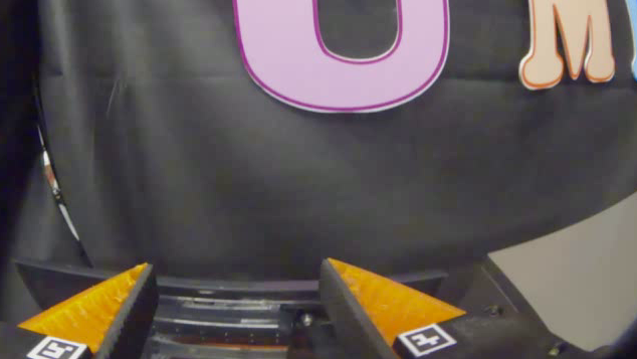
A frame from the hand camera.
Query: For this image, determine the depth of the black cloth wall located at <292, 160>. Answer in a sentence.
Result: The black cloth wall located at <292, 160> lies at roughly 424mm from the camera.
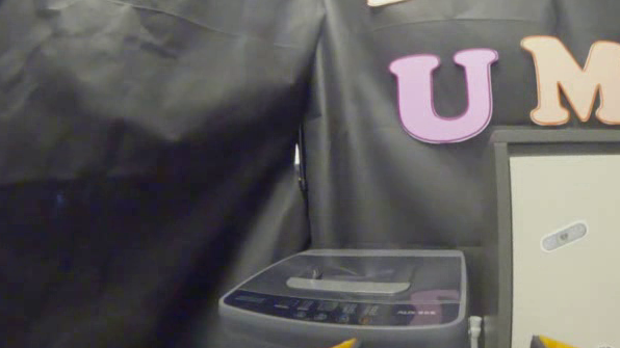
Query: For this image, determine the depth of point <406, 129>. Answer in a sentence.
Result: Point <406, 129> lies at roughly 635mm from the camera.
